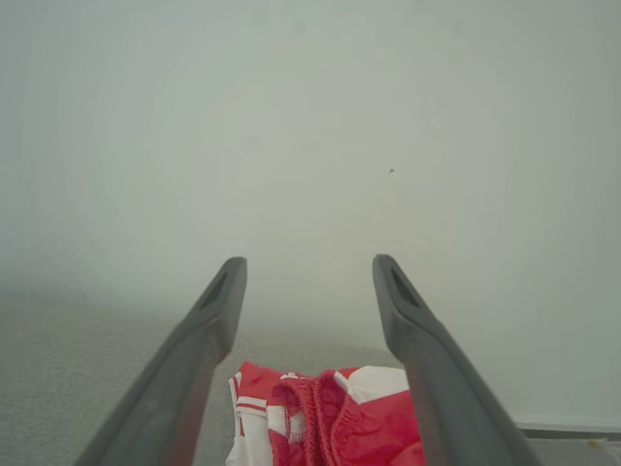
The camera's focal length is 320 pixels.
Need depth of point (253,293) from the camera. A rough figure will do.
Answer: 21 inches.
Find the distance between point (54,355) and point (546,327). A rough figure will do.
Answer: 29 inches.
If I drew a straight line from point (253,293) to point (12,199), how long would it be? A rough figure will do.
Answer: 14 inches.
Please report how much more distance separates the camera from point (54,355) than from point (423,385). A rough figure will do.
Answer: 9 inches.
